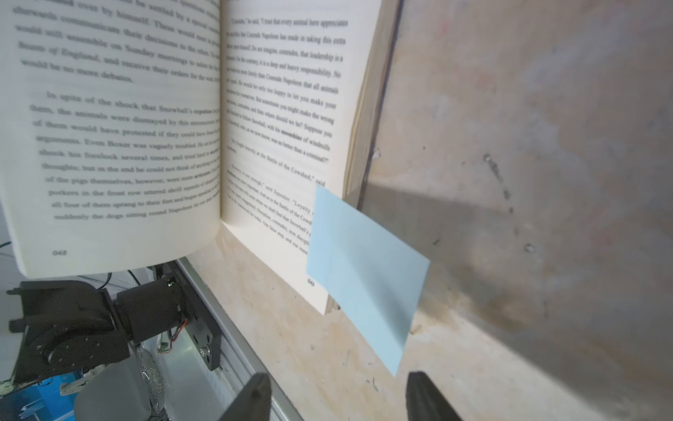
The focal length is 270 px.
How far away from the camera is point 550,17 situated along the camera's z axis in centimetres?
7.7

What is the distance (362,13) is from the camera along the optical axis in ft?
0.347

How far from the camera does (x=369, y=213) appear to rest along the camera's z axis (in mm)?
131

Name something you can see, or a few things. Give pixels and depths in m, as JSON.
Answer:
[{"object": "note", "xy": [366, 271], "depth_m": 0.115}]

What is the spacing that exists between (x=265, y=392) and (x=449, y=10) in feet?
0.427

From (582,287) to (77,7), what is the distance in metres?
0.219

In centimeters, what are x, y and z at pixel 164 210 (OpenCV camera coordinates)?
(-10.7, 0.0, 16.9)

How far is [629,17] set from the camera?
0.067 m

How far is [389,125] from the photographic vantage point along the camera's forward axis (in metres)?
0.116

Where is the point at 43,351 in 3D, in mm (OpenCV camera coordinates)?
(-272, 122, 248)

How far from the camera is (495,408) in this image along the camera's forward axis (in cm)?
10.6

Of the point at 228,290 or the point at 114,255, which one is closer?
the point at 114,255

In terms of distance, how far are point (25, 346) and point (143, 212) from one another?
21.1cm

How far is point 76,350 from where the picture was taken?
26.2cm

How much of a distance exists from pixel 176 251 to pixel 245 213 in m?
0.051

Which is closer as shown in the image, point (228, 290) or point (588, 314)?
point (588, 314)

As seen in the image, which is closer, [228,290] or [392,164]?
[392,164]

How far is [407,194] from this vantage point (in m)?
0.116
